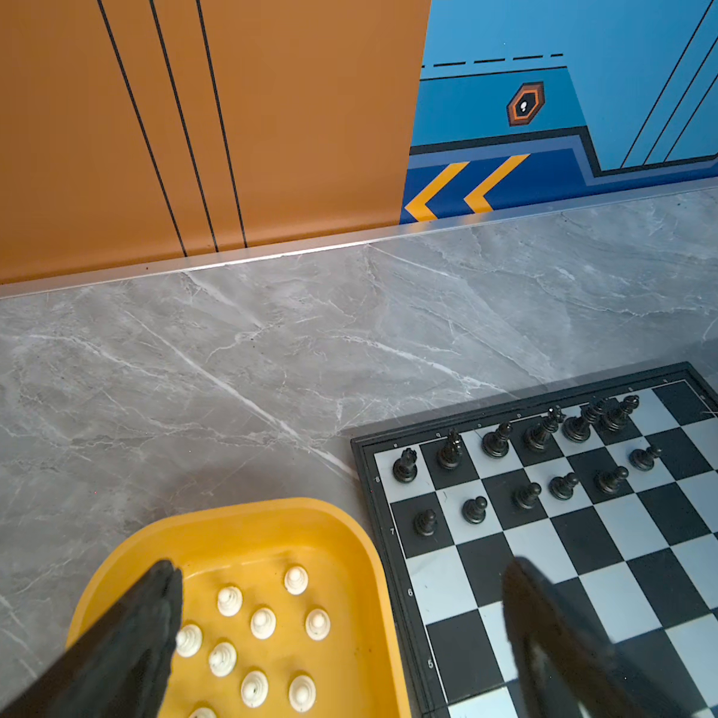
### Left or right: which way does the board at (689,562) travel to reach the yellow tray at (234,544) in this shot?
left

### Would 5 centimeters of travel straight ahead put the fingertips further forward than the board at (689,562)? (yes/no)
no

